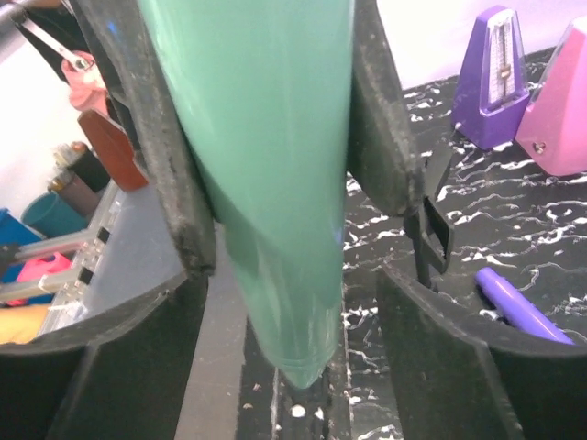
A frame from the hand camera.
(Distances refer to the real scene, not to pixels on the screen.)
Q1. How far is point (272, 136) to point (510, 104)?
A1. 628 mm

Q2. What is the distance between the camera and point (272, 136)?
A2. 64 mm

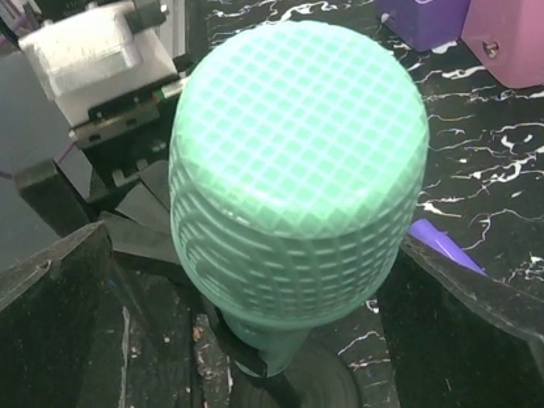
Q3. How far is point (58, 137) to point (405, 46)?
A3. 469 mm

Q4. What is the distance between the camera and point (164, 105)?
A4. 246 mm

